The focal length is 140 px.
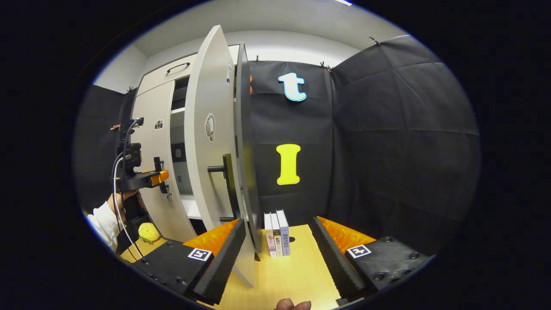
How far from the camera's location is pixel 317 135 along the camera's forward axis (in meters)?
0.879

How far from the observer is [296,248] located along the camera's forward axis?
1.853 ft

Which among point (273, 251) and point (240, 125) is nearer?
point (240, 125)

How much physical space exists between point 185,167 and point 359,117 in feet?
3.323

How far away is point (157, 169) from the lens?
0.291 metres

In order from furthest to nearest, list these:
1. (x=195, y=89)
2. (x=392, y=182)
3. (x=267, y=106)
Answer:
(x=267, y=106)
(x=392, y=182)
(x=195, y=89)

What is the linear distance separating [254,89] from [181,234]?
966mm

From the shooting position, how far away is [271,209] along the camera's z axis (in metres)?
0.890

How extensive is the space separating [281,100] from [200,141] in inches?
30.65

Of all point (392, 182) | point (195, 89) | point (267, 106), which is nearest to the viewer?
point (195, 89)

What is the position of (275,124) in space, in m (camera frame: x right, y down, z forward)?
(-0.004, -0.236, 0.828)

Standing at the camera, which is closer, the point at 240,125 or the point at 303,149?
the point at 240,125

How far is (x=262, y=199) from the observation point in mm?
872

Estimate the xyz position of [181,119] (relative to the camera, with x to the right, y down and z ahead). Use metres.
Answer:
(-0.414, -0.192, 0.482)

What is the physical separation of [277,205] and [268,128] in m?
0.575

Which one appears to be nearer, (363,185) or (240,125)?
(240,125)

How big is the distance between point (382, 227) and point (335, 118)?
82.7 cm

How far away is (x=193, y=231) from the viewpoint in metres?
0.365

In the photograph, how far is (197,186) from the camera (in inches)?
5.89

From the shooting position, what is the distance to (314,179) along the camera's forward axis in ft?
2.984

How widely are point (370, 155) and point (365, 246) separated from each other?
27.16 inches

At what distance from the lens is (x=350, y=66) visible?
0.628 metres

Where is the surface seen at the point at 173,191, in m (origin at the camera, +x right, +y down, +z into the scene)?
(-0.326, 0.119, 0.339)
